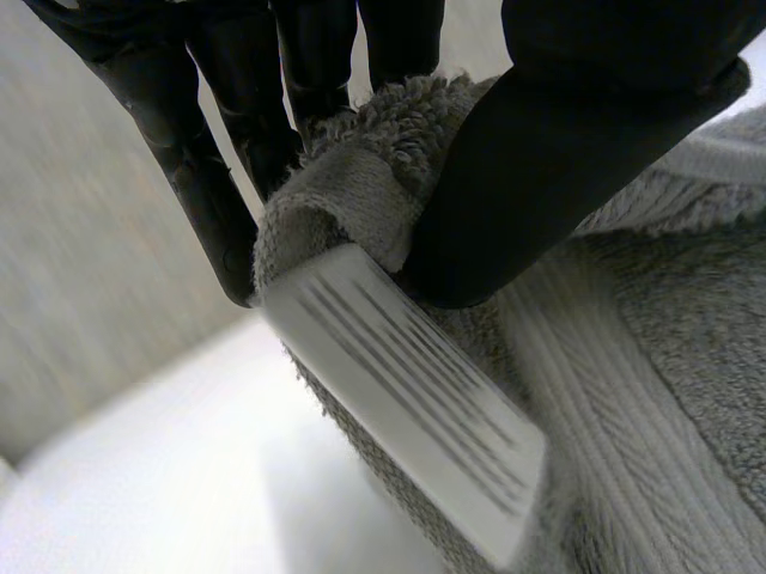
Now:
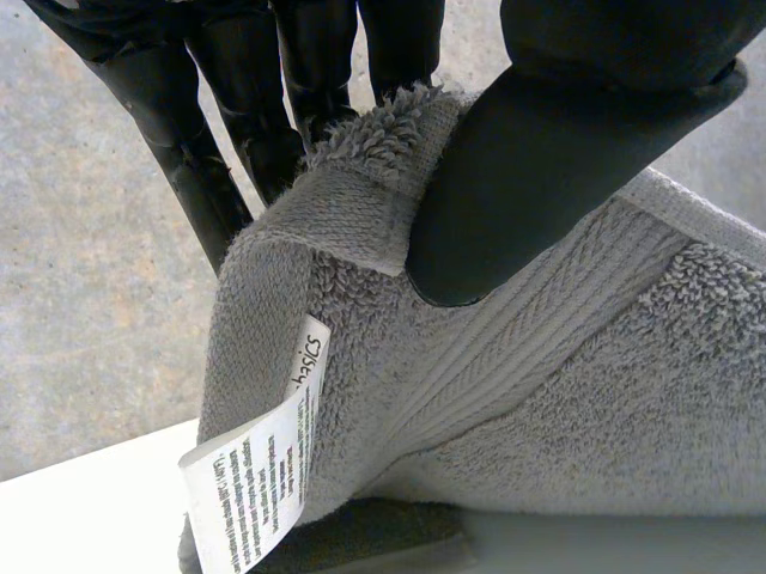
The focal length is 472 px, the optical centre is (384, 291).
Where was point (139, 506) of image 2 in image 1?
[216, 413]
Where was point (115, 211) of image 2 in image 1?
[91, 137]
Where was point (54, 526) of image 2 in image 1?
[152, 443]
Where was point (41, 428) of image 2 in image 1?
[112, 363]
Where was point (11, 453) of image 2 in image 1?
[97, 389]
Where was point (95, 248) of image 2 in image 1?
[87, 183]
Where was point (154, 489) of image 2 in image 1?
[226, 396]
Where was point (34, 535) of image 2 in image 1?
[138, 453]
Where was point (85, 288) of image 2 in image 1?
[96, 227]
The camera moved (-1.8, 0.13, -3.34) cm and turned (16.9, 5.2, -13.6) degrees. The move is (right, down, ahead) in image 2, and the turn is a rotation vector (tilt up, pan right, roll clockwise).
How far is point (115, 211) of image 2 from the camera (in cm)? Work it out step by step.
Same point in image 1: (91, 137)
Lens distortion: small
Without the rotation = (91, 137) rotated by (-16.9, -5.2, 13.6) degrees = (81, 208)
Disparity in x = 81 − 115 = -34 px
Pixels from centre = 81 − 384 = -303 px
Depth = (focal length × move right − pixels from centre × move ahead) ÷ disparity = (472 × (-1.8) − (-303) × (-3.34)) ÷ (-34) = (-849.6 − 1012.02) ÷ (-34) = -1861.62 ÷ (-34) = 54.8 cm
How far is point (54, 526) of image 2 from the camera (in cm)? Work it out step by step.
Same point in image 1: (152, 443)
Lens distortion: small
Without the rotation = (152, 443) rotated by (-16.9, -5.2, 13.6) degrees = (4, 550)
Disparity in x = 4 − 54 = -50 px
Pixels from centre = 4 − 384 = -380 px
Depth = (focal length × move right − pixels from centre × move ahead) ÷ disparity = (472 × (-1.8) − (-380) × (-3.34)) ÷ (-50) = (-849.6 − 1269.2) ÷ (-50) = -2118.8 ÷ (-50) = 42.4 cm
